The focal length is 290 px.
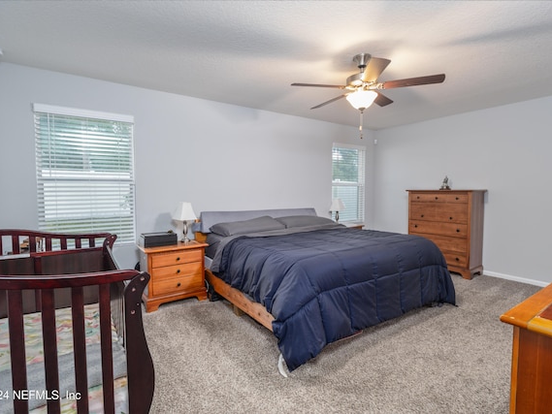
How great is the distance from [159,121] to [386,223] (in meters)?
4.15

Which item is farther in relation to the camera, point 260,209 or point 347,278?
point 260,209

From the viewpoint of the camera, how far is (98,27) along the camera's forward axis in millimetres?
2100

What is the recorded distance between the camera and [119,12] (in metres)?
1.92

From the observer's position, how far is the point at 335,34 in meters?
2.10

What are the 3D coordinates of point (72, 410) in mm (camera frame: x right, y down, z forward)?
(-693, 695, 1018)

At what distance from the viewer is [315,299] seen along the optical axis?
6.73ft

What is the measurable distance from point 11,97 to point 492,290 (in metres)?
5.43

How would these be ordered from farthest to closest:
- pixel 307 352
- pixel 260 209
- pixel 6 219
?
1. pixel 260 209
2. pixel 6 219
3. pixel 307 352

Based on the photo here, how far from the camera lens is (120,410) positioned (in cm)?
106

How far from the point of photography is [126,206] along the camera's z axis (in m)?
3.31

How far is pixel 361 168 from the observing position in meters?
5.47

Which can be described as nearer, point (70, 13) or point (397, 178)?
point (70, 13)

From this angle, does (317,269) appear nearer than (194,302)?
Yes

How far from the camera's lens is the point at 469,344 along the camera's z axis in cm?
224

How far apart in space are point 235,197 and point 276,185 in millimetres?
704

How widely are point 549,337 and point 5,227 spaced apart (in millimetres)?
3813

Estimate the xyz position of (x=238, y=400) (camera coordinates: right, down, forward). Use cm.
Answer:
(-22, 113, 171)

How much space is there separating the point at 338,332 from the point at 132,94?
3.19 meters

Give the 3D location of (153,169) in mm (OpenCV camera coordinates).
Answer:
(-1408, -437, 3422)

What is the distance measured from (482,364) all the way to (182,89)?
3750mm

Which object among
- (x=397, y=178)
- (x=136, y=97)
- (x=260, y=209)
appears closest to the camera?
(x=136, y=97)

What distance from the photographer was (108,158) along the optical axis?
3.19m
